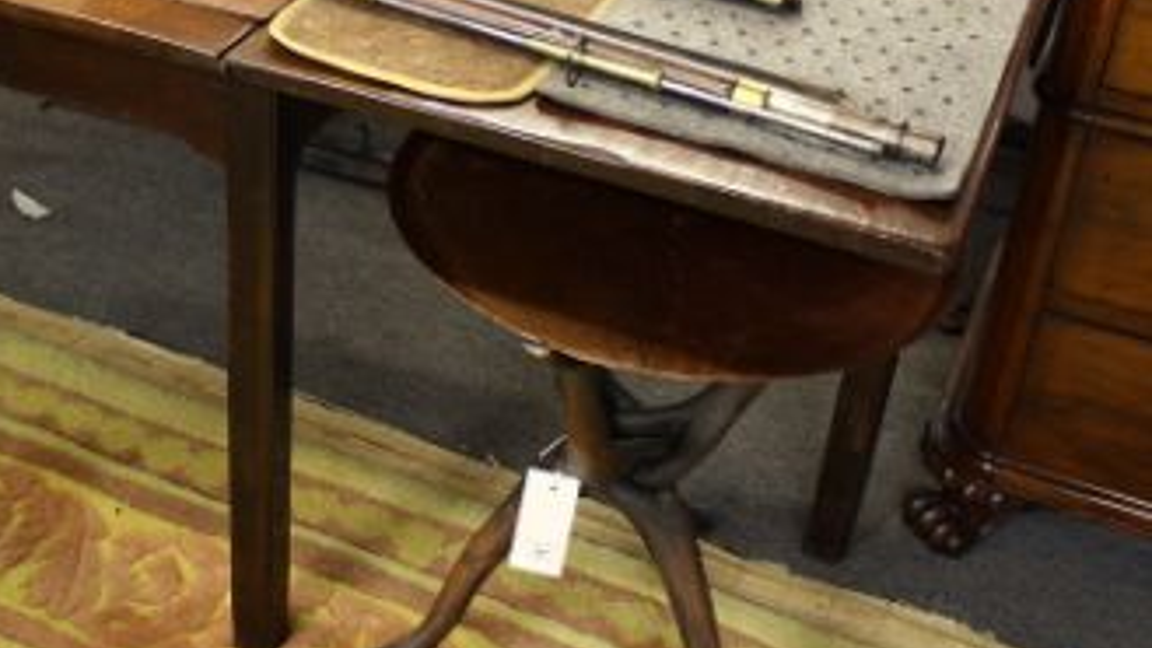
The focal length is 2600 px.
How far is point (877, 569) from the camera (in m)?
2.82
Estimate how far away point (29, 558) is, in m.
2.81
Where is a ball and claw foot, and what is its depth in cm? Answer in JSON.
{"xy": [954, 513], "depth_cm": 282.1}
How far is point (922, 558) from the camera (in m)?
2.83
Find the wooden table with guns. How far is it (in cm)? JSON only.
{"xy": [257, 96], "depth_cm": 224.6}
